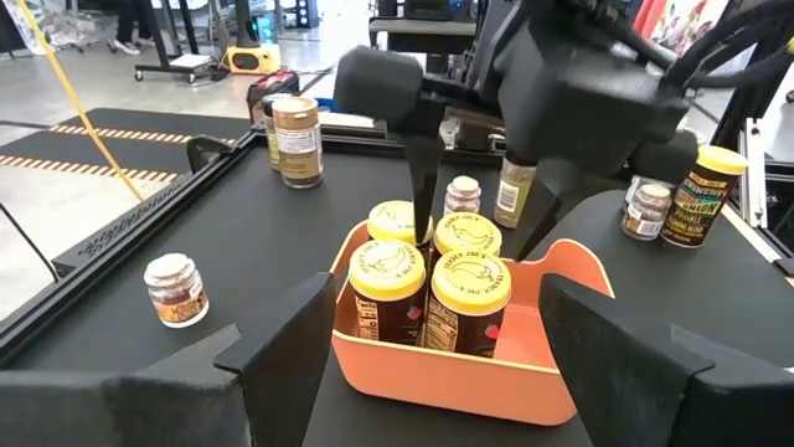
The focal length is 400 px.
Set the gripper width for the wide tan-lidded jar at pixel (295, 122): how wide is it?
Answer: Approx. 55 mm
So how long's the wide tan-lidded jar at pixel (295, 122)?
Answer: Approx. 121 mm
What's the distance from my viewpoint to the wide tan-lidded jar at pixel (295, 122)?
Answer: Approx. 509 mm
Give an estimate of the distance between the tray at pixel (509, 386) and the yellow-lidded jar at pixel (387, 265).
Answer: Approx. 108 mm
